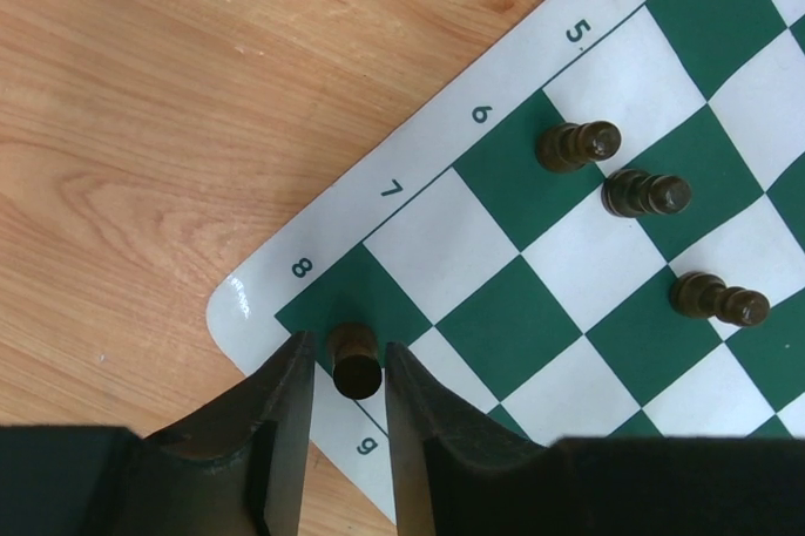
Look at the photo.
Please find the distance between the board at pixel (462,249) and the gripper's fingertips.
5.1cm
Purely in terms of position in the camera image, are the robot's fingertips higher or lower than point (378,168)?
lower
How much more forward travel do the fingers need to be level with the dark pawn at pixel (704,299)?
2.0cm
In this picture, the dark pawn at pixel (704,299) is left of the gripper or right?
right
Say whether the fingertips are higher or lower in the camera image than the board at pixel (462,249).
lower
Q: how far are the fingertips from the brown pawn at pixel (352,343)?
0.3cm
